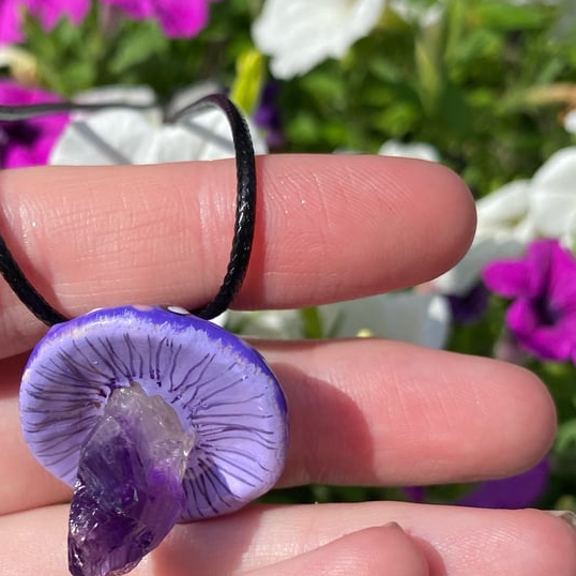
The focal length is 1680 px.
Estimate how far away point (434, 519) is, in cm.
18.6
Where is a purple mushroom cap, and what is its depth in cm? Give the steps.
Location: (173, 376)
Edges: (28, 361), (285, 438)
Span in pixels = √((285 - 28)² + (438 - 361)²) = 268 px
Actual span ≈ 2.9 cm
Depth = focal length × actual span / span in pixels = 1680 × 2.9 / 268 = 18.2 cm
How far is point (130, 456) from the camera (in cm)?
17.9
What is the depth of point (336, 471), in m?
0.203
